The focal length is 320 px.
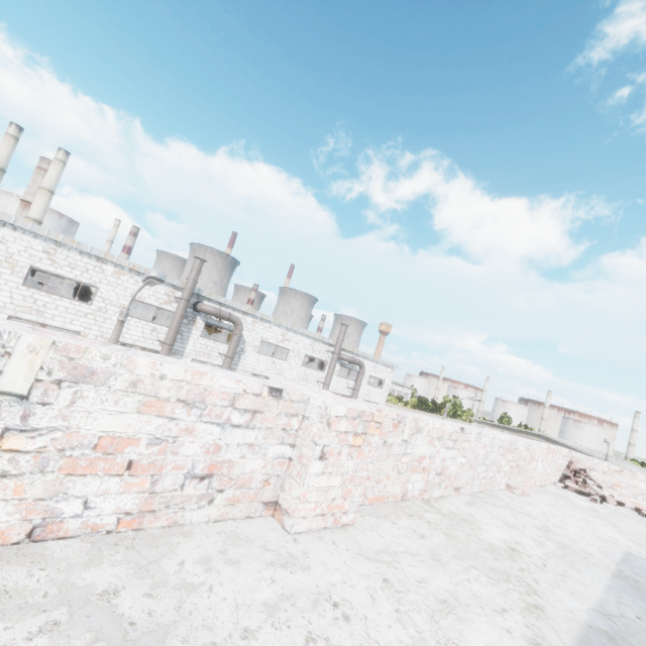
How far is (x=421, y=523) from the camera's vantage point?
2.71 meters

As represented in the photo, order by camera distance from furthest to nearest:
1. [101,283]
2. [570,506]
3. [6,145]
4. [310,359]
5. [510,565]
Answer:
[6,145] → [310,359] → [101,283] → [570,506] → [510,565]

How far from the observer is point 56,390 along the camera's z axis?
1284 millimetres

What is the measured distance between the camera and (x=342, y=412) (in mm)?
2098

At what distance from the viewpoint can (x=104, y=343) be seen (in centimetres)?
157

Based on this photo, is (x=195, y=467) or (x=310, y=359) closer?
(x=195, y=467)

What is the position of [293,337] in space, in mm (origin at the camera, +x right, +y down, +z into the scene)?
(-2420, 1189, 26250)

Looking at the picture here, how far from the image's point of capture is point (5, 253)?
14.9m

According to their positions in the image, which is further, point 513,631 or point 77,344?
point 513,631

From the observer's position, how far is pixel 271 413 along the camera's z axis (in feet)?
6.48

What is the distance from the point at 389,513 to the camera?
270 centimetres

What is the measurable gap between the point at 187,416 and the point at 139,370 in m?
0.34

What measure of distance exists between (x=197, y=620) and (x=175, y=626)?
0.08 m

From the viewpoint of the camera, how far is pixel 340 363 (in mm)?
30172

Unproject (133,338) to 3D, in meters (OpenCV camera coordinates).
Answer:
(-11.00, 0.91, 18.77)

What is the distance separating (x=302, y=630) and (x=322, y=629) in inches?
3.6

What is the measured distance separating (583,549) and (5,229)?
21.8 m

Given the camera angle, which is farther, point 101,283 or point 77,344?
point 101,283

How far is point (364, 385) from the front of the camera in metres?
32.8

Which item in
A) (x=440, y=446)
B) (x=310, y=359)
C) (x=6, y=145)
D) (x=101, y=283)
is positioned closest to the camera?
(x=440, y=446)

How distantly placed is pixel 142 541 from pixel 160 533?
103mm

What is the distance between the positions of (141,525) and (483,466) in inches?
166

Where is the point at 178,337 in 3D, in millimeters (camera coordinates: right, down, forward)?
(-9137, 923, 20375)
